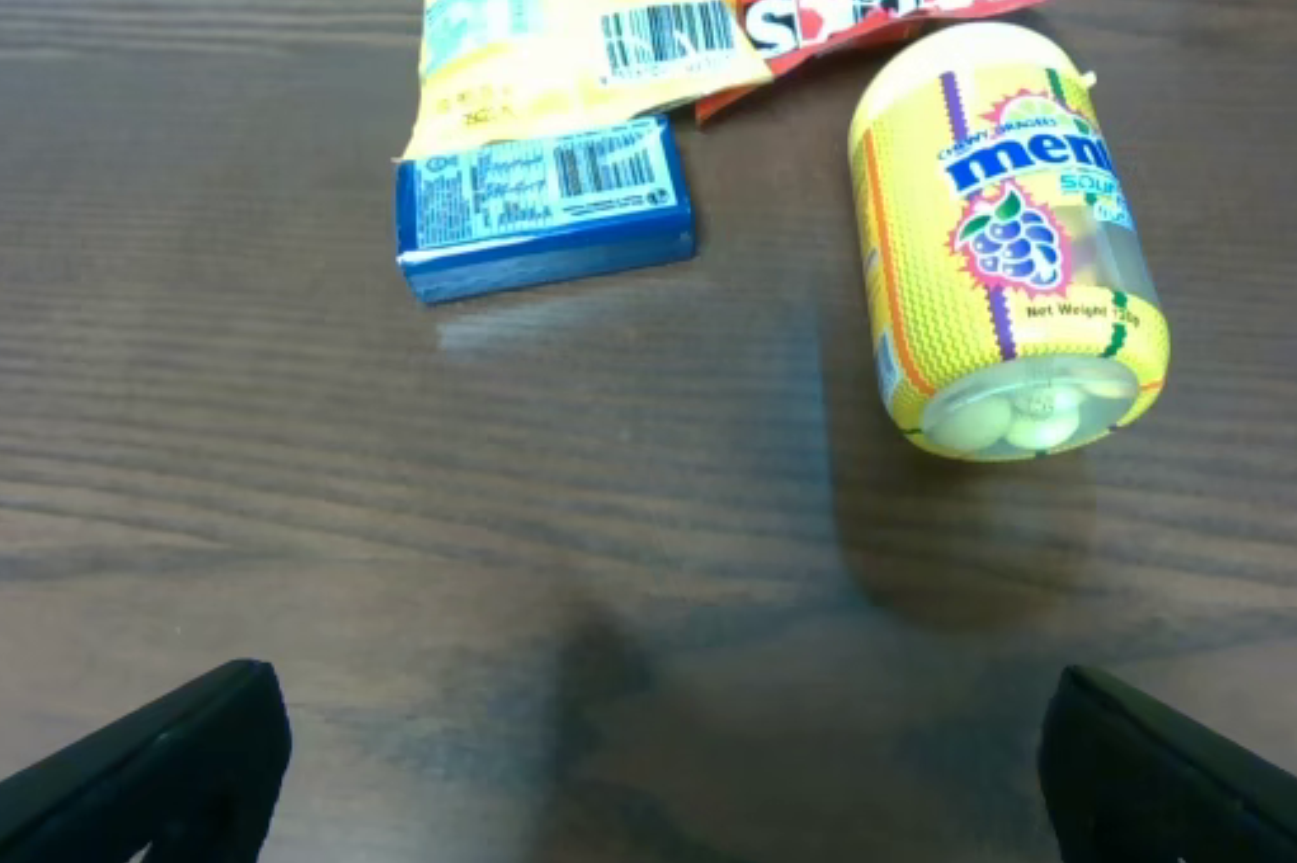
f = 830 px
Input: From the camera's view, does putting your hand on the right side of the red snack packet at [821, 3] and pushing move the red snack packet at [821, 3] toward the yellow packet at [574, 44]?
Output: yes
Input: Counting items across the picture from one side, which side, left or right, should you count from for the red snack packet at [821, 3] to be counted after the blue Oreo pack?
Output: left
